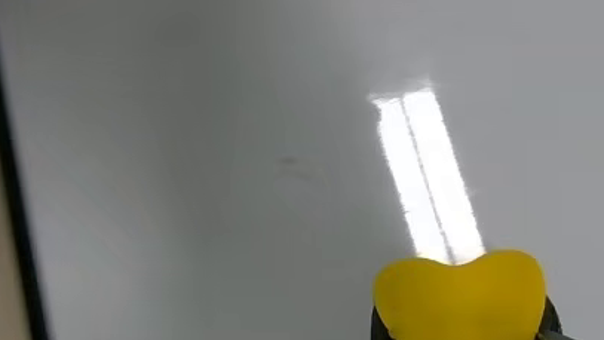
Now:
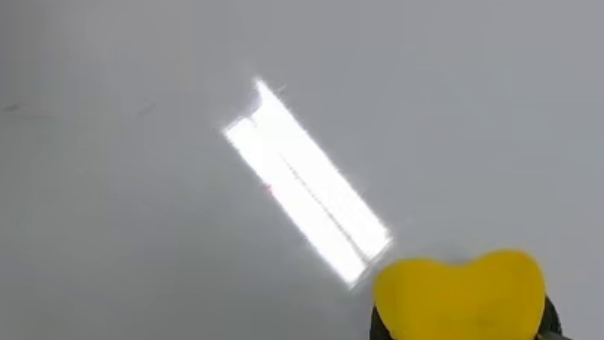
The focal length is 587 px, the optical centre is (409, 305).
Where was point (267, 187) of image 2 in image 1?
hidden
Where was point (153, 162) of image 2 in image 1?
[373, 213]
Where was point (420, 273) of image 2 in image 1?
moved
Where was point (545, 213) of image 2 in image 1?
out of view
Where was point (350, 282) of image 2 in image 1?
out of view
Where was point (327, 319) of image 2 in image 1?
out of view
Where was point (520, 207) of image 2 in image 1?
out of view
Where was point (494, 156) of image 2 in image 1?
out of view
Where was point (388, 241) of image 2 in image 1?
out of view
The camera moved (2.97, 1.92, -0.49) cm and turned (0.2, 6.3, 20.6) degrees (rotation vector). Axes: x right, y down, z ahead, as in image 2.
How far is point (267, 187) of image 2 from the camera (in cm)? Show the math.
Same point in image 1: hidden, so can't triangulate
Estimated depth ≈ 13.2 cm
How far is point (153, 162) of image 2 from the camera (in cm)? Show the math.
Same point in image 1: (373, 213)
Lens distortion: small
With the camera's turn undone = (373, 213) rotated by (-0.2, -6.3, -20.6) degrees = (279, 244)
Disparity in x = 279 - 153 = 126 px
Pixels from centre = 279 - 409 = -130 px
Depth = (focal length * move right - pixels from centre * move ahead) / disparity = (587 * 2.97 - (-130) * (-0.49)) / 126 = (1743.39 - 63.7) / 126 = 1679.69 / 126 = 13.3 cm
